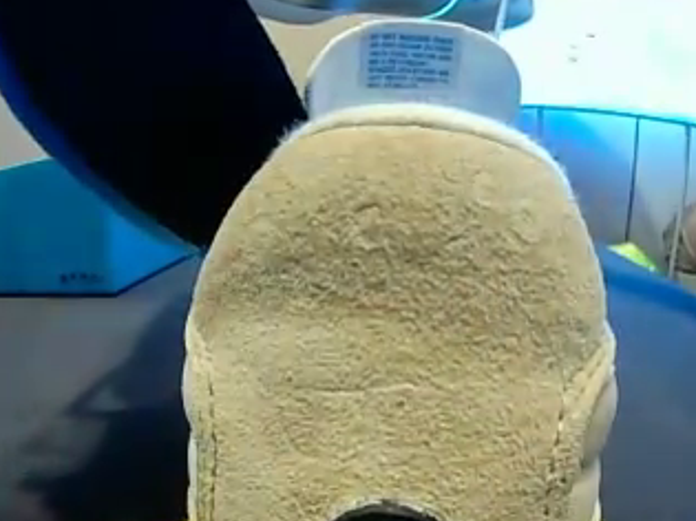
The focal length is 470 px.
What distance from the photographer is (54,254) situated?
16.06 inches

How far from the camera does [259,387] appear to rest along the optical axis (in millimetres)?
72

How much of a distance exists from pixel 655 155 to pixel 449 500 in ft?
7.767

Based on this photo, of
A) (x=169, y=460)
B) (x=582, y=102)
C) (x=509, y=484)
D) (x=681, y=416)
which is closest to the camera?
(x=509, y=484)

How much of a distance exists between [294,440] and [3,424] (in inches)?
8.60

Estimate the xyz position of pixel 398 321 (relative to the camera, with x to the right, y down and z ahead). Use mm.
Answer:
(8, 9, 71)

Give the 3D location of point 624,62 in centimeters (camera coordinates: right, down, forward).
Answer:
(105.3, -84.7, 151.6)

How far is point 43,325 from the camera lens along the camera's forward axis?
0.332 m

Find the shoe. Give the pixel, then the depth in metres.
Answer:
(401, 358), 0.070 metres

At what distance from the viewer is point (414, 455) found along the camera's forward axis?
0.065m

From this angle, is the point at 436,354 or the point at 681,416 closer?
the point at 436,354

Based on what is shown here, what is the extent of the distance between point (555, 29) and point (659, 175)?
855 millimetres

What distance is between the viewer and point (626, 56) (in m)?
1.505

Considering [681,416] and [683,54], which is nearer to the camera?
[681,416]

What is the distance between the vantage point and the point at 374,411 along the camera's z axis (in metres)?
0.068

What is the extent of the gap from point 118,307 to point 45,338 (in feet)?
0.258

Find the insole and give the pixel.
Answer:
(116, 25)

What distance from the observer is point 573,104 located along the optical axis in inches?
66.77

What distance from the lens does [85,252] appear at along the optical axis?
0.403 m
